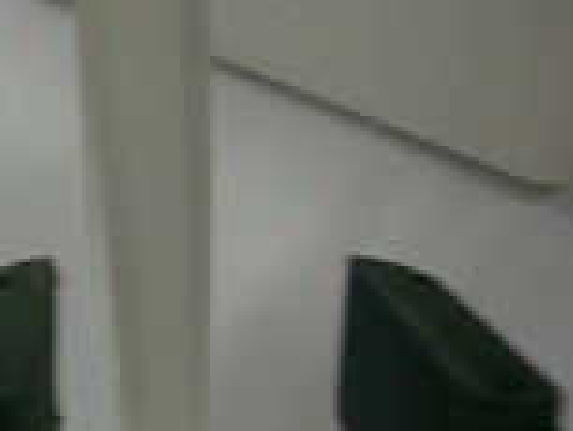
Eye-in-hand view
Depth estimate for the point at [428, 76], please. (in millimetres) No need to be exact. Use a full sentence.
The z-distance from the camera to the point at [428, 76] is 266 millimetres.
Could you estimate how far the point at [279, 5] is from the camera? (in millimetres) No need to be exact. Use a full sentence.
The camera sees the point at [279, 5] at a depth of 272 millimetres.
At what distance from the camera does the point at [28, 20] appear? (in millimetres) No need to be exact. Use a full sentence.
Relative to the camera, the point at [28, 20] sits at a depth of 313 millimetres.
Estimate depth: the point at [526, 84]. (in millimetres) No need to be exact. Use a full sentence.
In this image, the depth of the point at [526, 84] is roughly 254 millimetres.
I want the one farther from the camera, the point at [571, 95] or the point at [425, 320]. Use a full sentence.
Comparing the point at [425, 320] and the point at [571, 95], the more distant object is the point at [571, 95].
